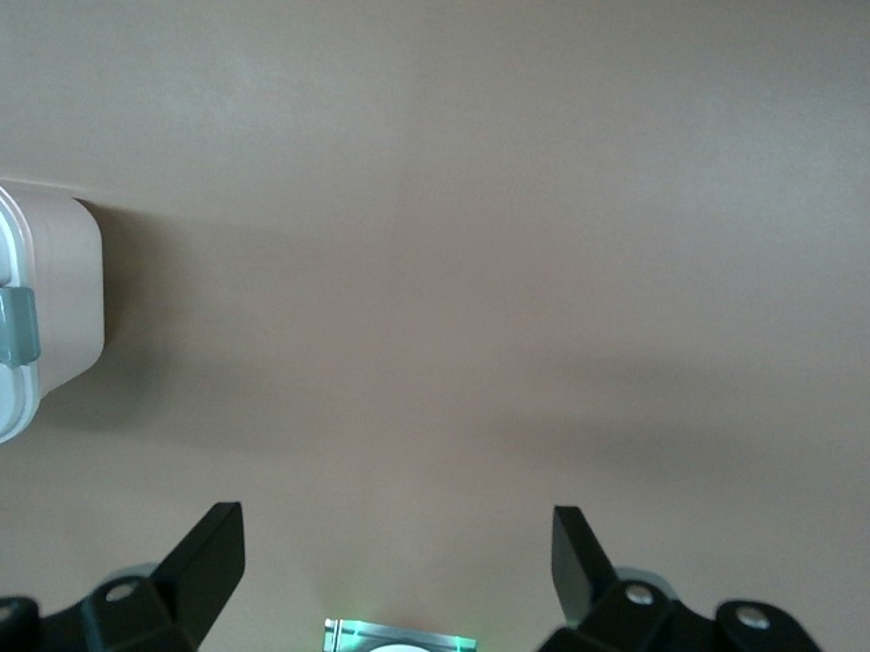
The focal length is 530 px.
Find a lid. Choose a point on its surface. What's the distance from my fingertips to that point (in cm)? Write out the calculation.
Where the fingertips would meet: pixel (403, 519), depth ≈ 16.4 cm
Lid: pixel (19, 333), depth ≈ 42.1 cm
Ahead = object depth - fingertip depth = 42.1 - 16.4 = 25.7 cm
Right of the fingertips ≈ -32.8 cm
Down from the fingertips ≈ -5.5 cm
Total distance = √(ahead² + right² + down²) = √(25.7² + (-32.8)² + (-5.5)²) = 42.0 cm
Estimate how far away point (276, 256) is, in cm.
56.0
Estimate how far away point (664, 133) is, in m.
0.521
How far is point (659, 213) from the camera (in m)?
0.540
